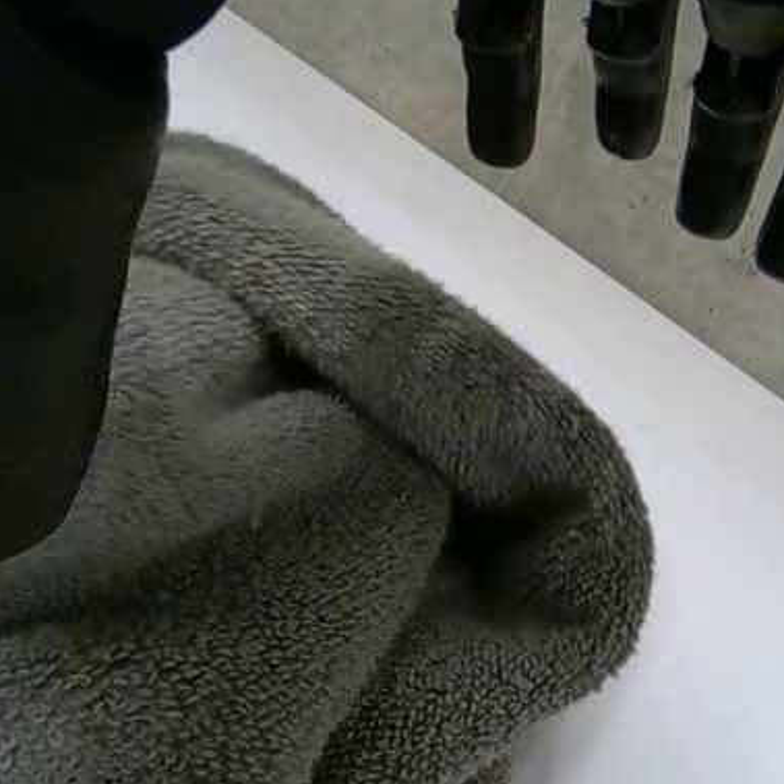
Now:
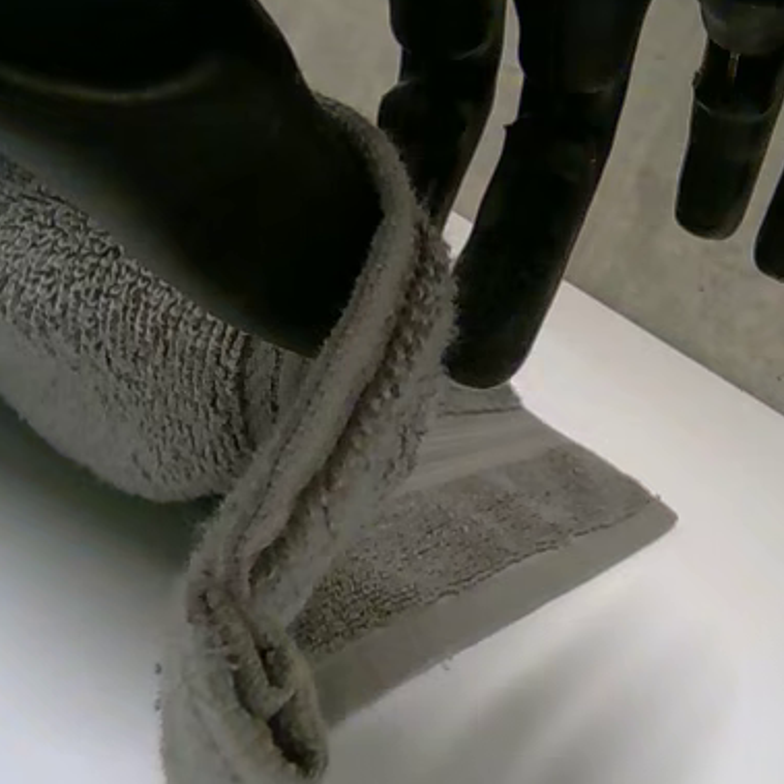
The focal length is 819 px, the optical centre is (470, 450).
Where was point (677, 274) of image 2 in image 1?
[609, 190]
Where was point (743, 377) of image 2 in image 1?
[673, 306]
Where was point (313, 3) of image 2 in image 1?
out of view
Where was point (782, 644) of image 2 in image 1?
[685, 616]
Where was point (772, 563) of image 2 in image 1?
[683, 523]
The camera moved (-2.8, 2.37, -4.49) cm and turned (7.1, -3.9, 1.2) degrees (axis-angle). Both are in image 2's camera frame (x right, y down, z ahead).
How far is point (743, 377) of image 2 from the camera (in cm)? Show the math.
Match in image 1: (673, 306)
Lens distortion: small
With the camera's turn undone = (673, 306) rotated by (-7.1, 3.9, -1.2) degrees = (728, 402)
Shift in y = 402 - 377 = 25 px
Pixels from centre = 402 - 450 = -48 px
Depth = (focal length * move down - pixels from centre * move ahead) / shift = (819 * 2.37 - (-48) * (-4.49)) / 25 = (1941.03 - 215.52) / 25 = 1725.51 / 25 = 69.0 cm
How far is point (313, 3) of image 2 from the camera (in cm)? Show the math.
Match in image 1: out of view, so can't triangulate
Estimated depth: about 87.5 cm
